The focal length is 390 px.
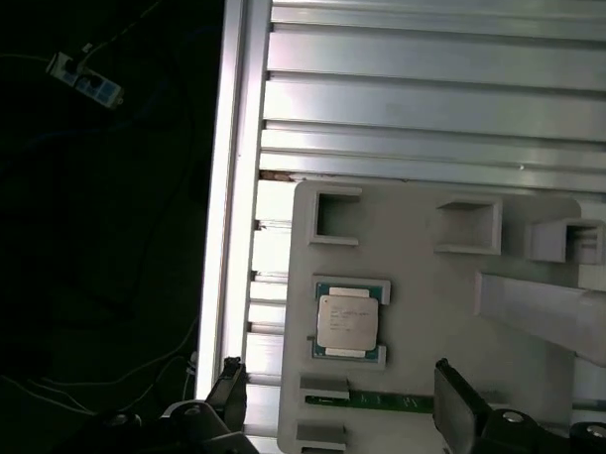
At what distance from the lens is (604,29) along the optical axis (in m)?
0.30

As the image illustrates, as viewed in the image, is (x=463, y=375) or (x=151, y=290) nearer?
(x=463, y=375)

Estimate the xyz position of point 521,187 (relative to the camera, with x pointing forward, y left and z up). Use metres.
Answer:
(0.302, -0.169, 0.030)

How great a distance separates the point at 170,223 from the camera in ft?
3.75

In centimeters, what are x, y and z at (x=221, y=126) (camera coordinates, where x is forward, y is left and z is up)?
(31.2, 6.4, 8.0)

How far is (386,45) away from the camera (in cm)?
31.1

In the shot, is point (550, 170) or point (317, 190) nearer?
point (317, 190)

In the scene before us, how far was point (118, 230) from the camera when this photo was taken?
114.7 centimetres

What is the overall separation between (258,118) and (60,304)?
112.3cm

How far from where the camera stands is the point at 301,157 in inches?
12.23

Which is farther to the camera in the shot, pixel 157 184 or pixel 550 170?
pixel 157 184

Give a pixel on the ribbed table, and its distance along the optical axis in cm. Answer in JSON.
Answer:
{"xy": [434, 75], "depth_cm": 30.8}

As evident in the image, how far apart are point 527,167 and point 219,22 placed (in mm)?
1097

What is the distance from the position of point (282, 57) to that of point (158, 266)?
0.95 m

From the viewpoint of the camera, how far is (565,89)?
303 mm

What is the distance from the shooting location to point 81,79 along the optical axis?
1.16 meters

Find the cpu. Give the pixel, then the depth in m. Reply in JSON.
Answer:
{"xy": [346, 320], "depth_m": 0.282}

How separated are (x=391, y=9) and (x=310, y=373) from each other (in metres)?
0.29

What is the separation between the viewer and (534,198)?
11.65 inches

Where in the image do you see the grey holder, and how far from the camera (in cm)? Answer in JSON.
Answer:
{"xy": [417, 283], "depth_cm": 29.5}
